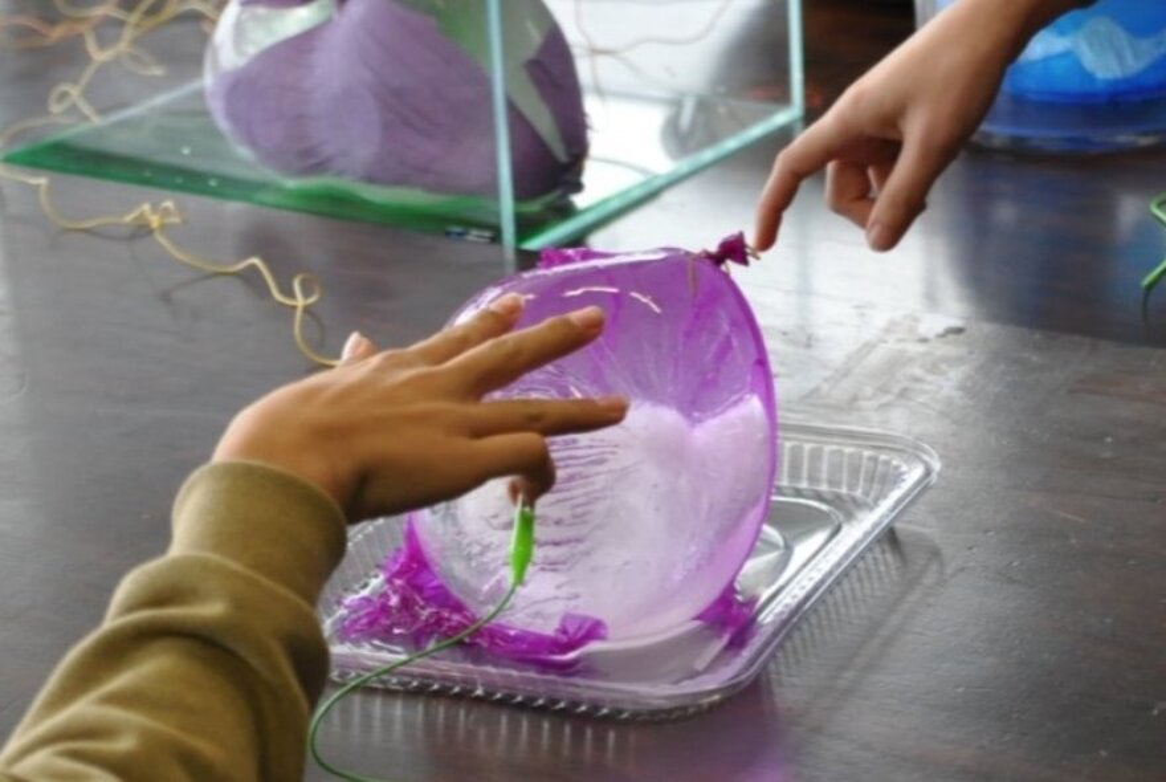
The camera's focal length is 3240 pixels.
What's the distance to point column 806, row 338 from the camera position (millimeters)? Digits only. 1735
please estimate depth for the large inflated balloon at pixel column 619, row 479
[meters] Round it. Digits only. 1.35
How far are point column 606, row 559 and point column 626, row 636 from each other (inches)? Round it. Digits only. 2
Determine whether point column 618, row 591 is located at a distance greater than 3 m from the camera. no
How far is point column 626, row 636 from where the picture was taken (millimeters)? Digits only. 1384
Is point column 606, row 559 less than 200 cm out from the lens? yes
